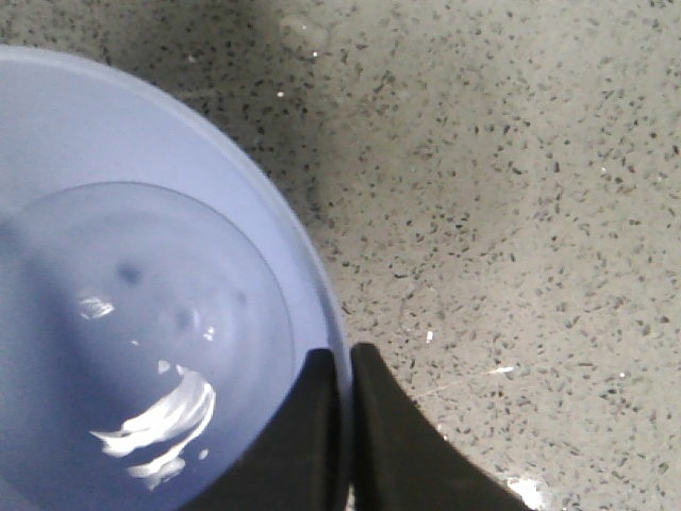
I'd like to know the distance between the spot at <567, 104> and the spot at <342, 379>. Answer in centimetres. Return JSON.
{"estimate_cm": 12.7}

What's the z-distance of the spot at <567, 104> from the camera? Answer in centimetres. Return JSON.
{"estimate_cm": 17.4}

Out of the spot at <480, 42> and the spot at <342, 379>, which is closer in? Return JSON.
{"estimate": "spot at <342, 379>"}

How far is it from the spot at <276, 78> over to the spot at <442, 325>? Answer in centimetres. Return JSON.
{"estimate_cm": 10.0}

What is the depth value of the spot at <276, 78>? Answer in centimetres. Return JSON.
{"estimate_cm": 17.7}

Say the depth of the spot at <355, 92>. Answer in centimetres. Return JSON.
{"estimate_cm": 17.6}

